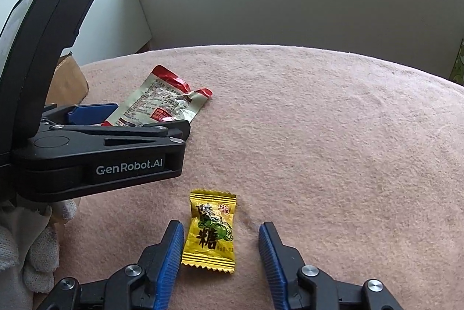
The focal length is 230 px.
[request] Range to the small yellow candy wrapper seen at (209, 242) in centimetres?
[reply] 11.5 cm
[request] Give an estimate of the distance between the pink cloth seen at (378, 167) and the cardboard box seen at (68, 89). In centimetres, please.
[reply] 33.9 cm
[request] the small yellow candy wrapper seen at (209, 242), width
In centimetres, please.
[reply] 2.3 cm
